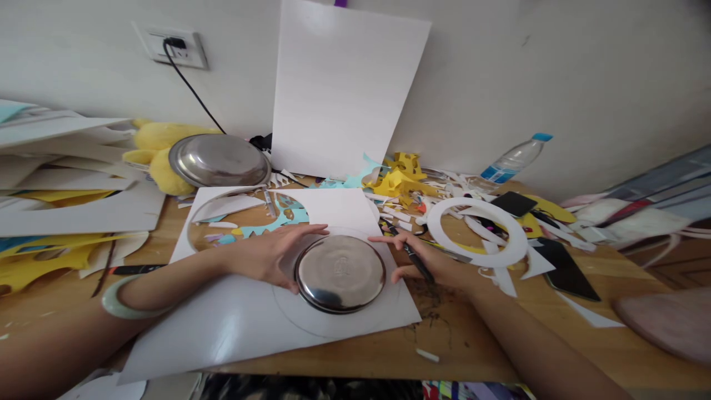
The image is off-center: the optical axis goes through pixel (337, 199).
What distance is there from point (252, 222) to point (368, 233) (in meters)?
0.223

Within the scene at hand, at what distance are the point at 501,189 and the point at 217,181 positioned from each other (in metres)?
0.848

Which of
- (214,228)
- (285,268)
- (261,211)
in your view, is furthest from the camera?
(261,211)

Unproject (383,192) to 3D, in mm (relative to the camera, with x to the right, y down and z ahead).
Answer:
(108, -21, 415)

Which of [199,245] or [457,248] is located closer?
[199,245]

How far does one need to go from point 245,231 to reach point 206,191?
0.124 metres

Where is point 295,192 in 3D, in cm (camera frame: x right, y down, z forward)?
(-9.0, -2.2, 38.5)

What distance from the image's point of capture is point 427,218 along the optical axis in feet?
1.225

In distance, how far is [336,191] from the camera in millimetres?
397

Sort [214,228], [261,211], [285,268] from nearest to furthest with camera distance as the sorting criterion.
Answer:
[285,268] < [214,228] < [261,211]

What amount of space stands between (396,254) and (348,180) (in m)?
0.236

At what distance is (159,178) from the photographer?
0.319m

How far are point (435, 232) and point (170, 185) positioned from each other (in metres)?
0.515

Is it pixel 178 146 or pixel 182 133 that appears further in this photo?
pixel 182 133

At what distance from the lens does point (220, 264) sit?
0.210m

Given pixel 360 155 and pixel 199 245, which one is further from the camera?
pixel 360 155

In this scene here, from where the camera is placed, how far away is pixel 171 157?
13.18 inches

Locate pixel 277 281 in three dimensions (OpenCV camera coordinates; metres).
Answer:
(-0.072, 0.130, 0.212)

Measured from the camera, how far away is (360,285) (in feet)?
0.769

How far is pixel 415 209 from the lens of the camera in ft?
1.400

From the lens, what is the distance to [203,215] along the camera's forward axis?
1.092 ft

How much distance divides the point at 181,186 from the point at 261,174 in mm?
150

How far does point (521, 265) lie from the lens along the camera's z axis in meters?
0.336
